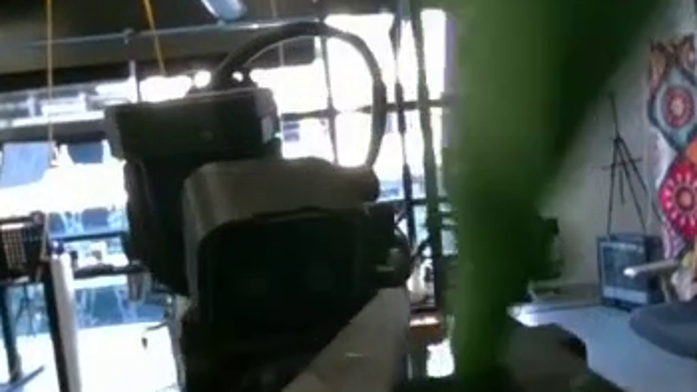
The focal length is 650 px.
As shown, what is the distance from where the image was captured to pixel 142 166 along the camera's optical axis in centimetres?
23.4

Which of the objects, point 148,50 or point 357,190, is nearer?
point 357,190

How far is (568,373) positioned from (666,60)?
364.8 centimetres

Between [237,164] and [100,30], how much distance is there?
4.82 metres

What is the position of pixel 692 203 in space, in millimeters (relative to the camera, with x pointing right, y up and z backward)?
(1703, -40, -3132)

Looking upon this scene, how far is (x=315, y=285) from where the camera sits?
19.2 centimetres

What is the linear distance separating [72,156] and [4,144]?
1.579 ft

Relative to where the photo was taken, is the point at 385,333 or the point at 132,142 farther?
the point at 132,142

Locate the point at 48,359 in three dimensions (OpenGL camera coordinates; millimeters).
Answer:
(-2010, -1098, -4352)

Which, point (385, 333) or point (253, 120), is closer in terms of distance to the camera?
point (385, 333)

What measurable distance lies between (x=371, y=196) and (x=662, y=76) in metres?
3.55

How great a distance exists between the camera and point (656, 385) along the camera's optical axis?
3.09m

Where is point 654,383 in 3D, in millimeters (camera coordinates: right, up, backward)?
(1518, -930, -3124)

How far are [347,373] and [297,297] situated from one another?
0.12m

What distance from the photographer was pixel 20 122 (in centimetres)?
447.7

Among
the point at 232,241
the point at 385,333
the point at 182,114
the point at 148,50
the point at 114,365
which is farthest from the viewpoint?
the point at 148,50

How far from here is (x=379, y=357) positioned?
78 millimetres

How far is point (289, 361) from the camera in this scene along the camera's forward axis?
19.3 centimetres

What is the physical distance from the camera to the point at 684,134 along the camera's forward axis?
10.384 feet

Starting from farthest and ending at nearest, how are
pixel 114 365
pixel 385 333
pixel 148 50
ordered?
1. pixel 148 50
2. pixel 114 365
3. pixel 385 333

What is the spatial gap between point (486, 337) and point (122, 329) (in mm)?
4434

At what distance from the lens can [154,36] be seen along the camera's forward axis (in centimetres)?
461.7

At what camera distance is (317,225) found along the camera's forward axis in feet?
0.60
